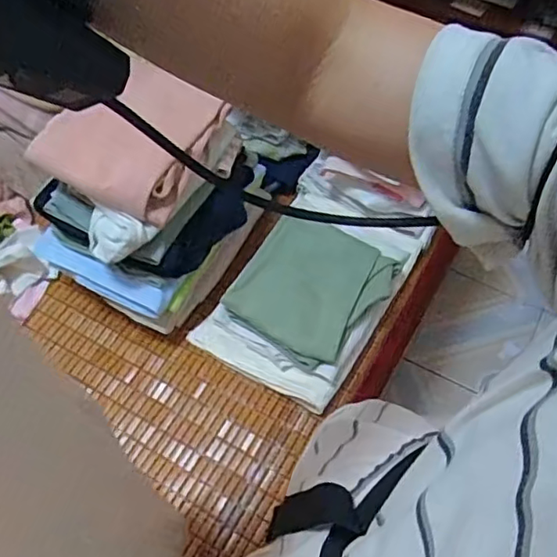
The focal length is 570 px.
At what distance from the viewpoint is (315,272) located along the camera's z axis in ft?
3.017

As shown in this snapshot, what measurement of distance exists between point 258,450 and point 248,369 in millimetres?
128

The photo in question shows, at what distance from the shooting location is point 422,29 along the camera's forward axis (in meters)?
0.257

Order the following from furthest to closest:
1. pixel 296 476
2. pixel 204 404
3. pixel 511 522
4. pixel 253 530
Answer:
pixel 204 404 → pixel 253 530 → pixel 296 476 → pixel 511 522

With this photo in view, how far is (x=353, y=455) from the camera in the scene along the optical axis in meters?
0.462

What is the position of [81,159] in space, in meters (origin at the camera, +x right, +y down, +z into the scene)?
(-0.264, -0.161, 0.797)

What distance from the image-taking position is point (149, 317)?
0.906 meters

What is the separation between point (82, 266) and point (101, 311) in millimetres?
119

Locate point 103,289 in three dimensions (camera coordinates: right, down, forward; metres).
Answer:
(-0.272, 0.017, 0.918)

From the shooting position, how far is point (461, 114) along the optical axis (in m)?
0.224

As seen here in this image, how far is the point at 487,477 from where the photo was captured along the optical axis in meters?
0.246

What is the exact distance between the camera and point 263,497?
2.740 ft

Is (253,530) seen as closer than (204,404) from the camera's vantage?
Yes

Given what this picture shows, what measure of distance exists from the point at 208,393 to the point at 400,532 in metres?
0.645

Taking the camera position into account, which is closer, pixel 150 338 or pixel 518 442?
pixel 518 442

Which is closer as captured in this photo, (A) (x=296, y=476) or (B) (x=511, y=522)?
(B) (x=511, y=522)

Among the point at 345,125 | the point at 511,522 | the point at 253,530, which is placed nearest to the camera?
the point at 511,522

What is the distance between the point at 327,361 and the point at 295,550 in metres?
0.450

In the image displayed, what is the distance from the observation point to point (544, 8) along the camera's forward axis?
1.494 metres

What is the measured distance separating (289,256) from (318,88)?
26.37 inches

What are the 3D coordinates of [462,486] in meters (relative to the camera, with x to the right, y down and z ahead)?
(0.087, 0.098, 0.264)

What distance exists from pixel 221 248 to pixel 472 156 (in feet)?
2.440

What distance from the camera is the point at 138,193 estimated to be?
0.824 metres
